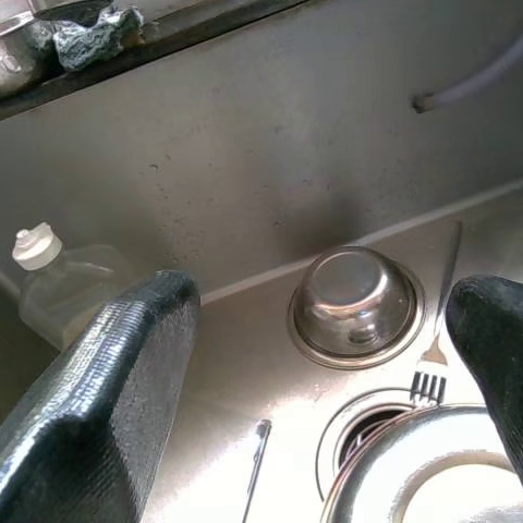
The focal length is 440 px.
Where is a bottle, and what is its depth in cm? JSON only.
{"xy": [70, 283], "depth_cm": 31.0}
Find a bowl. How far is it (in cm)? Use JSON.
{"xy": [4, 59], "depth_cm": 27.4}
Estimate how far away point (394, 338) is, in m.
0.352
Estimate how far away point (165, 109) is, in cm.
30.8
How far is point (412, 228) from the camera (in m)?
0.423
